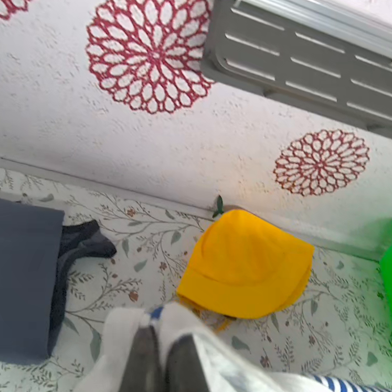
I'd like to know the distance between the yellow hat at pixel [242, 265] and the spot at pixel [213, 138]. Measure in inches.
About 8.5 inches
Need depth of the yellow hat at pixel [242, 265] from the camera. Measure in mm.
About 648 millimeters
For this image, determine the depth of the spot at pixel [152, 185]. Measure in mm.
About 713 millimeters
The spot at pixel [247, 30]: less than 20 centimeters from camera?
No
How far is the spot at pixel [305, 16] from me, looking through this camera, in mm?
About 413 millimeters
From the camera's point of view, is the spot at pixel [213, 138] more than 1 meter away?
No
